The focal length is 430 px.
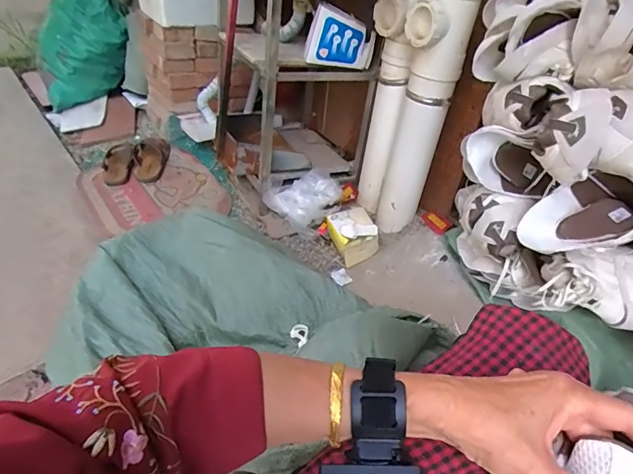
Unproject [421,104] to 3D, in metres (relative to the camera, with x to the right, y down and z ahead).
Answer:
(0.253, -0.319, 1.025)

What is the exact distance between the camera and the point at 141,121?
1.721 m

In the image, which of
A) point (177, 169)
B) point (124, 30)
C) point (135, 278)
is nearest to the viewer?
point (135, 278)

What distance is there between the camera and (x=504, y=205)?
2.804 ft

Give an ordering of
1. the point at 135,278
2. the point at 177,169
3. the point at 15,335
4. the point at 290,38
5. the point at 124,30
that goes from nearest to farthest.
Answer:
the point at 135,278 < the point at 15,335 < the point at 290,38 < the point at 177,169 < the point at 124,30

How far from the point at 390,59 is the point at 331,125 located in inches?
23.27

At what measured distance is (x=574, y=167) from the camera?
2.270ft

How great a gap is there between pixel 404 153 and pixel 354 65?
282 millimetres

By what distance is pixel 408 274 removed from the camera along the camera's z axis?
1.115m

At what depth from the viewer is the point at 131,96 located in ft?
6.185

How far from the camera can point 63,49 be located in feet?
5.673

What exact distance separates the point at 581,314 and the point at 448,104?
0.554 meters

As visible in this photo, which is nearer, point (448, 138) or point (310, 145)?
point (448, 138)

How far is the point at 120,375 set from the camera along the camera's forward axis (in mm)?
278

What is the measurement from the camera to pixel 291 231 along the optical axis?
4.038 ft

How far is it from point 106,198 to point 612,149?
1.266 meters

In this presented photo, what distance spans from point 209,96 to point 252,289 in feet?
2.992

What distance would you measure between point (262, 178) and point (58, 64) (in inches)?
43.69

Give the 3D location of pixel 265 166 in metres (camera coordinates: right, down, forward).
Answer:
(-0.143, -0.197, 1.208)

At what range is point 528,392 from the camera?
0.907 ft

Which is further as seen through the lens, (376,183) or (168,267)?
(376,183)

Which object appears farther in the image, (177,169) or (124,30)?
(124,30)

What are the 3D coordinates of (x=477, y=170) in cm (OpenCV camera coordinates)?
(31.9, -13.2, 84.2)
